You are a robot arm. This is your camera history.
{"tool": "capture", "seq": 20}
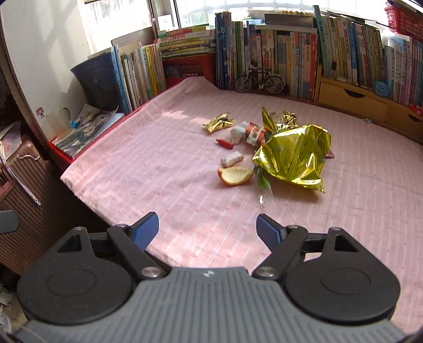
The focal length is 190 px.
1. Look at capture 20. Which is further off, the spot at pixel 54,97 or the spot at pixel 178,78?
I think the spot at pixel 178,78.
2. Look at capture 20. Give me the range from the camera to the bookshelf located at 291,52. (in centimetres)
Somewhere near 51.6 cm.
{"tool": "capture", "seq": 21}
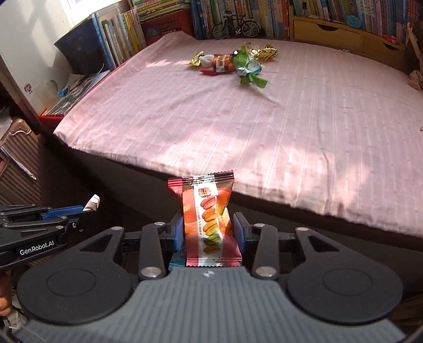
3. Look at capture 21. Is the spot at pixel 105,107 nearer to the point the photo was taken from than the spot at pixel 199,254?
No
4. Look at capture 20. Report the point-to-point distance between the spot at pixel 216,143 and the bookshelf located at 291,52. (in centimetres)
Just about 41.0 cm.
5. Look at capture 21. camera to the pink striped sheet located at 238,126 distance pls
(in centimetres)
Approximately 30.1 cm.
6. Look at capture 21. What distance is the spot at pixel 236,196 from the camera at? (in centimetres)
24.3 cm from the camera.
